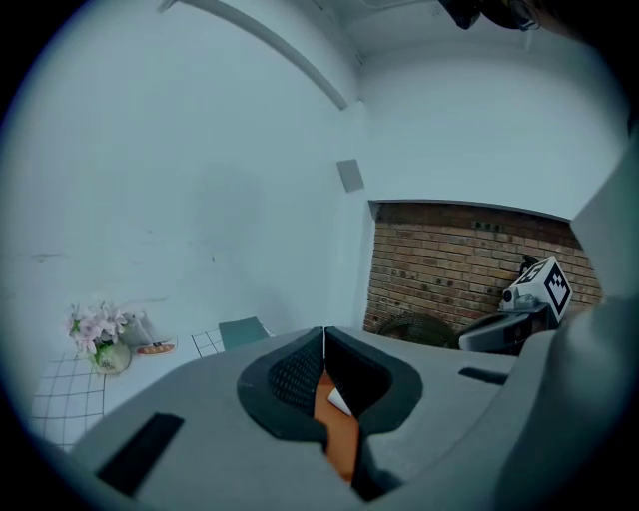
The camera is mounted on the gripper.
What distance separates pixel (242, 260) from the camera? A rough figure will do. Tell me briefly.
Depth: 0.54 meters.
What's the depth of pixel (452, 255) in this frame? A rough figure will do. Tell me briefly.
Around 0.82 meters.
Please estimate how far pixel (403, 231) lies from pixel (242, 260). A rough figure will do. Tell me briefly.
Approximately 1.05 meters.
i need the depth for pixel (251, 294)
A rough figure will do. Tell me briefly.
I'd say 0.59 meters.
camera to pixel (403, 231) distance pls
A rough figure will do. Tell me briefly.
Depth: 1.02 meters.
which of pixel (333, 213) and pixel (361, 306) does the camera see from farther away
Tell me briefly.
Pixel (361, 306) lies farther out.
